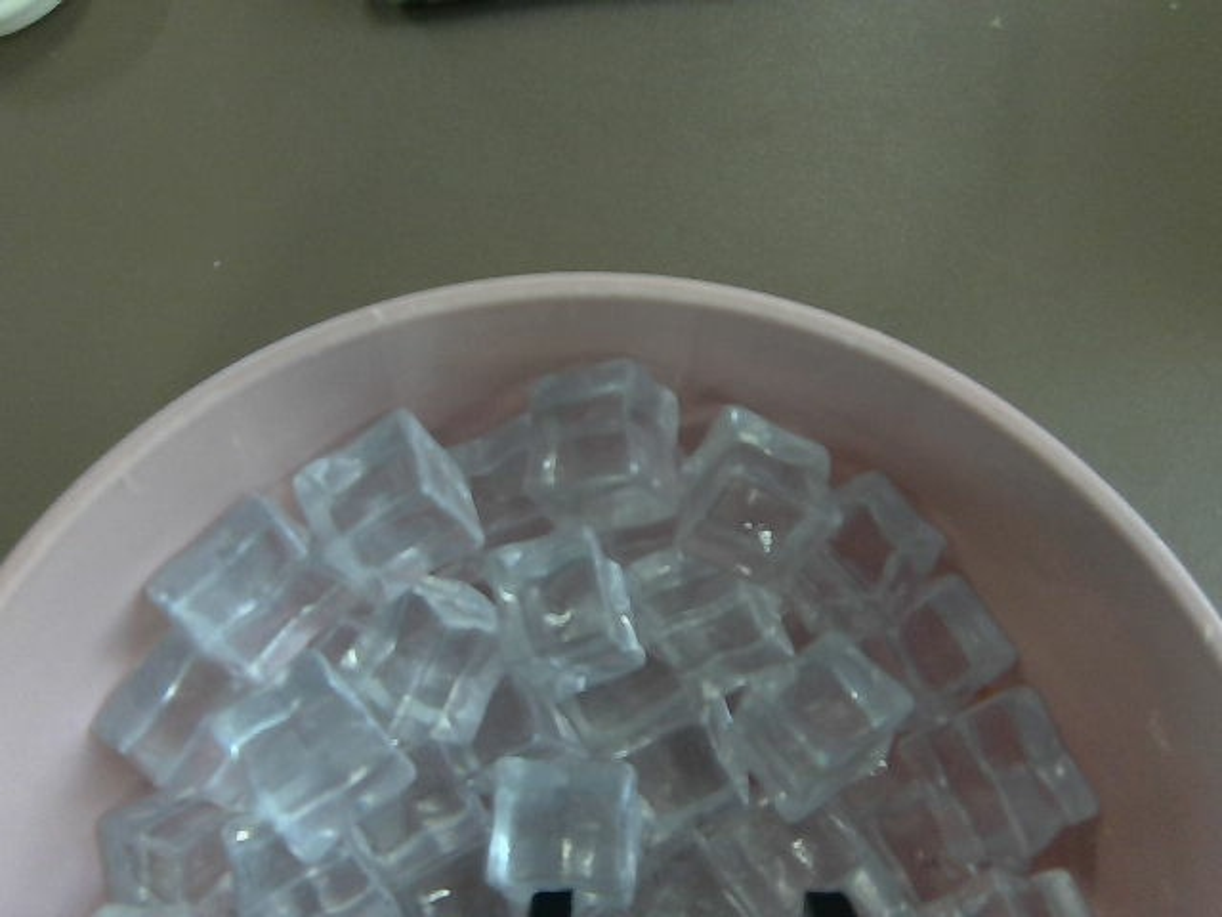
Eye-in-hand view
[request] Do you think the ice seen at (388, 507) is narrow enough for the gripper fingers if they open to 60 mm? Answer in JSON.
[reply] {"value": true}
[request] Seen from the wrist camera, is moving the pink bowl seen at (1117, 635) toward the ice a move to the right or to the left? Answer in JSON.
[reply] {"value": "left"}
